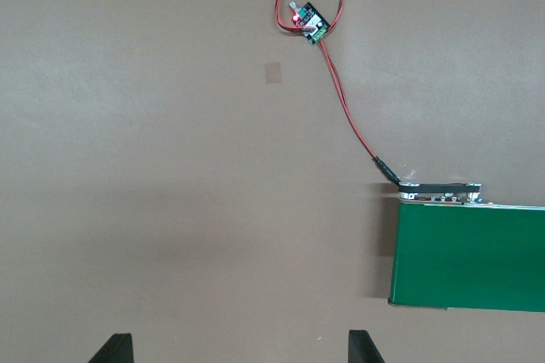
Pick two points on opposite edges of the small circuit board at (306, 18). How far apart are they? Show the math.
Real size ≈ 6.6 cm
Edge pixels: (292, 2), (322, 36)
Apparent size = √((322 - 292)² + (36 - 2)²) = 45 px
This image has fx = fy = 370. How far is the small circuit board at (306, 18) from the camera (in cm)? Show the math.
Distance = focal length × real size / apparent size = 370 × 6.6 / 45 = 54.3 cm
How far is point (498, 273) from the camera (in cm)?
50.6
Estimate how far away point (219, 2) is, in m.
0.530
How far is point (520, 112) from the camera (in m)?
0.529
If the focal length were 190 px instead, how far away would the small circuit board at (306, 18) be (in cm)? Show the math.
Distance = focal length × real size / apparent size = 190 × 6.6 / 45 = 27.9 cm
